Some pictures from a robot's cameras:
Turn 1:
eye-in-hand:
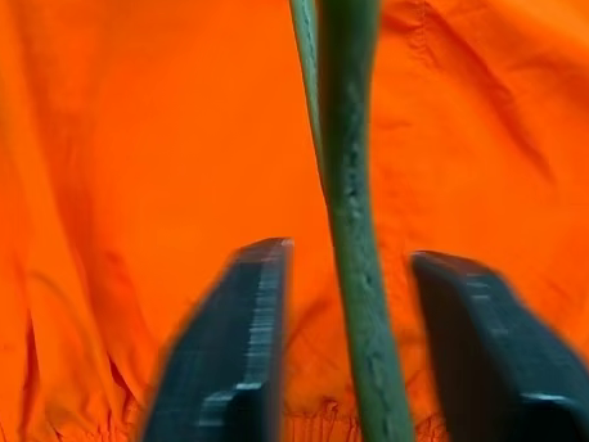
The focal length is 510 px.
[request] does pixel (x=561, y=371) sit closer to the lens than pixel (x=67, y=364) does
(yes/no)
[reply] yes
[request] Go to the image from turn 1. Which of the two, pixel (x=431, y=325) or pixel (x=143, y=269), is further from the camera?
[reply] pixel (x=143, y=269)
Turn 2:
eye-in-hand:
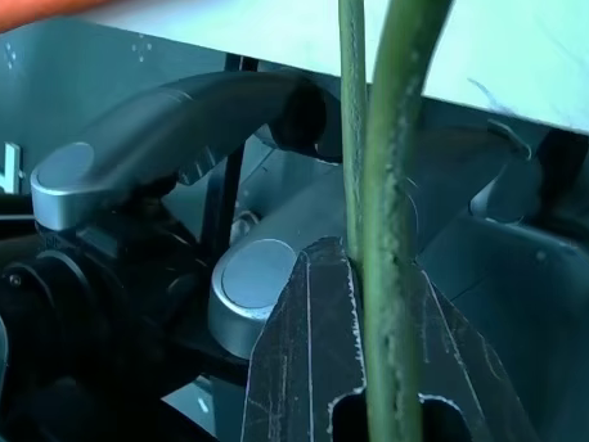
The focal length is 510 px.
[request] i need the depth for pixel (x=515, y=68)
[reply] 14.1 cm
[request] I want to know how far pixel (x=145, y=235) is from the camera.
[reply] 38.1 cm
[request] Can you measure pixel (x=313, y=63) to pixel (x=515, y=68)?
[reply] 6.8 cm
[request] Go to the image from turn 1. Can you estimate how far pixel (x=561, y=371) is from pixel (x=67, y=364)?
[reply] 15.5 cm
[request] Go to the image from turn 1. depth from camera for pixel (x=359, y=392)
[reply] 8.0 cm
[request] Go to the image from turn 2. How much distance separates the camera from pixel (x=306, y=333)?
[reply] 6.6 cm
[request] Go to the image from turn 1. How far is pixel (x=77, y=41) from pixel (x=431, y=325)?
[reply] 16.2 cm
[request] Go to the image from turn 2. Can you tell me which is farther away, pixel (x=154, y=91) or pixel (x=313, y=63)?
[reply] pixel (x=154, y=91)
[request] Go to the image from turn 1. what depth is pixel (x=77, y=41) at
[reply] 18.2 cm
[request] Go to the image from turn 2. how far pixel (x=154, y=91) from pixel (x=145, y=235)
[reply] 18.8 cm
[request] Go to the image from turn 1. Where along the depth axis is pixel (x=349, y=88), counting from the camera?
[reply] 7.6 cm
